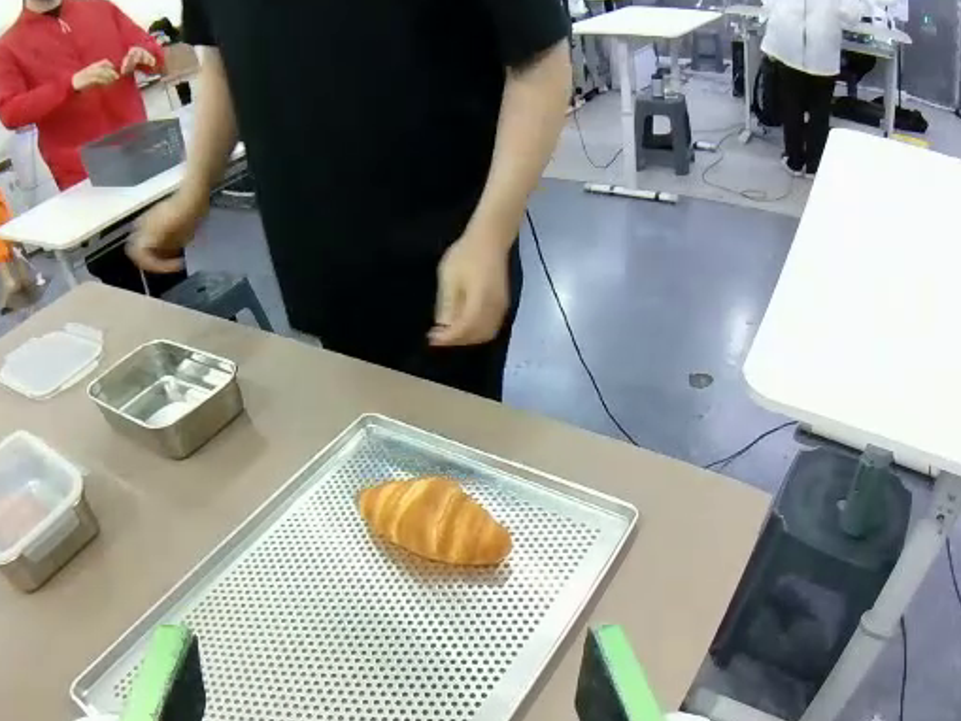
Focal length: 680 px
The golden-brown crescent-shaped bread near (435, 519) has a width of 7 centimetres.
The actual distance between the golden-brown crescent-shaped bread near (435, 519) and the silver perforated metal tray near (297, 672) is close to 16 centimetres.
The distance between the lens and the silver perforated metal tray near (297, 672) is 50 centimetres.
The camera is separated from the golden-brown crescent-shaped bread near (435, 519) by 54 centimetres.
